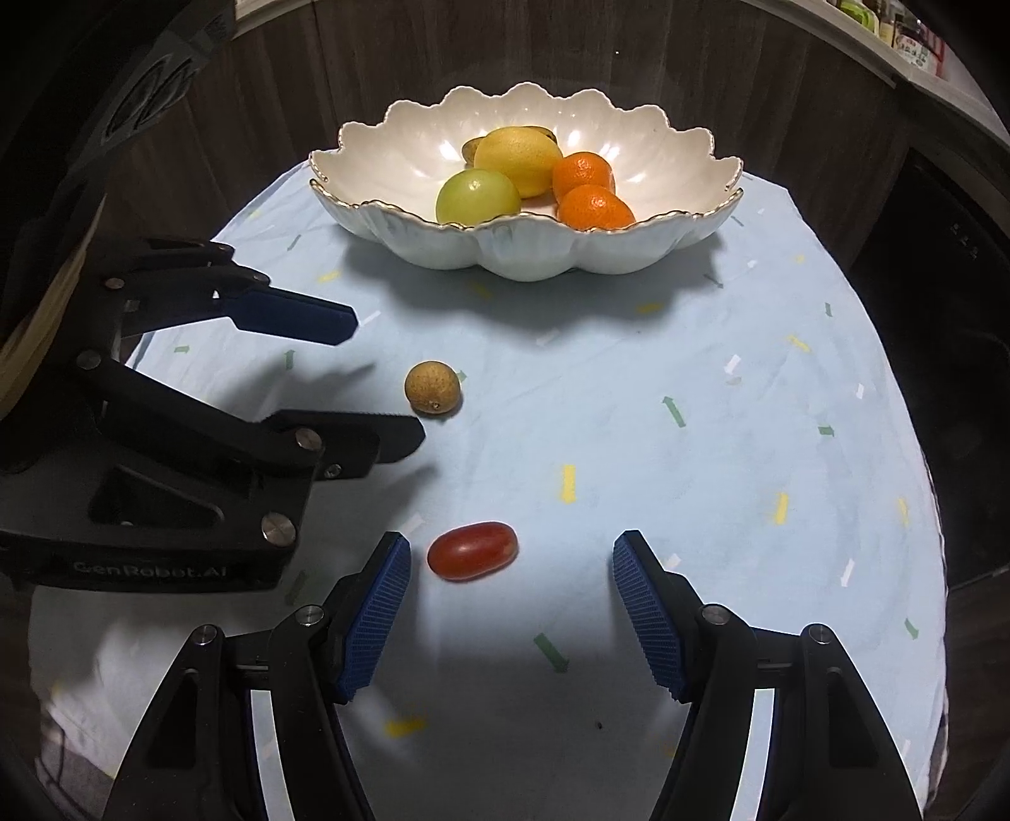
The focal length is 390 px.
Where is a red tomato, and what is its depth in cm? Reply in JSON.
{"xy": [472, 549], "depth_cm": 12.2}
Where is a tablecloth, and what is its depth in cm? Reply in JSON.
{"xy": [725, 392], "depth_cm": 16.5}
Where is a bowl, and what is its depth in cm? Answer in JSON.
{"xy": [523, 252], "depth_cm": 14.7}
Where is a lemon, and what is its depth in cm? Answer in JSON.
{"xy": [518, 160], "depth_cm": 20.2}
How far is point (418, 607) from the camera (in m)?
0.12
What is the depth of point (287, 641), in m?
0.06
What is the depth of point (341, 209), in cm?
15.7
